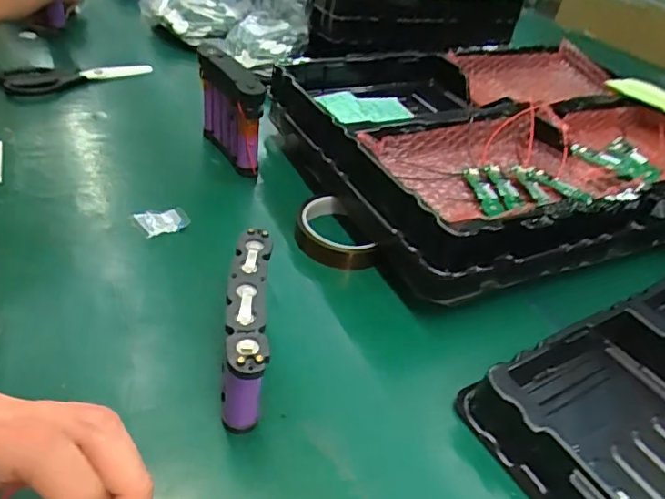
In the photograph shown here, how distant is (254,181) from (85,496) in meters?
0.425

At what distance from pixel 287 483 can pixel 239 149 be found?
36.4 centimetres

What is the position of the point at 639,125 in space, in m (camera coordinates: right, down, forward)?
(0.390, -0.158, 0.688)

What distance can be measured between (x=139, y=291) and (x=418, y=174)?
28.3 centimetres

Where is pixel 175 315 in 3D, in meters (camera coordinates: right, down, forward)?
(-0.124, 0.052, 0.409)

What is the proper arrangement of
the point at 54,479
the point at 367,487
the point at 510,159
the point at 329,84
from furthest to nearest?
the point at 329,84
the point at 510,159
the point at 367,487
the point at 54,479

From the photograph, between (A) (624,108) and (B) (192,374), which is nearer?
(B) (192,374)

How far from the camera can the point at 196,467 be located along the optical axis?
311mm

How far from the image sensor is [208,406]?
346mm

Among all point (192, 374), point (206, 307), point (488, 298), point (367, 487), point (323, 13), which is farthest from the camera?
point (323, 13)

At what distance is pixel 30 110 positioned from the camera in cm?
64.4

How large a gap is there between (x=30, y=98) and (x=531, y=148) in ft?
1.999

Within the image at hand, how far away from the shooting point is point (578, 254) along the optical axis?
485 mm

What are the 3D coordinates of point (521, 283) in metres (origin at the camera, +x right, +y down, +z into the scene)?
(0.166, 0.030, 0.472)

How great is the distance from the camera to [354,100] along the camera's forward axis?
655mm

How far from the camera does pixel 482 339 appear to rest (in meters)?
0.435

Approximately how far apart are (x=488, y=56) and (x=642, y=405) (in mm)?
499

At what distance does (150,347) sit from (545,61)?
684mm

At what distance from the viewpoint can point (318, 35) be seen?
30.10 inches

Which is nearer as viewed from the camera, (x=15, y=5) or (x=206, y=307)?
(x=206, y=307)

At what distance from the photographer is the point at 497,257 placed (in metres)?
0.438

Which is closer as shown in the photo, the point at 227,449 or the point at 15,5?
the point at 227,449

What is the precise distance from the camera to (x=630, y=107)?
0.686m
